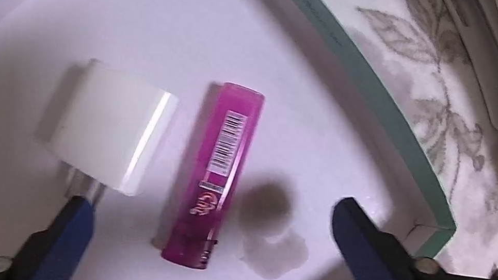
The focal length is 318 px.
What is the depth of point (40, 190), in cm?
13.6
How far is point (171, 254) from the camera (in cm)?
12.2
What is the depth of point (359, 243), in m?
0.083
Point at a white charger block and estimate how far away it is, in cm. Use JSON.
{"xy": [108, 128], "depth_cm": 11.5}
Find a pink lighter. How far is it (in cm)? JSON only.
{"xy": [217, 174], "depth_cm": 12.8}
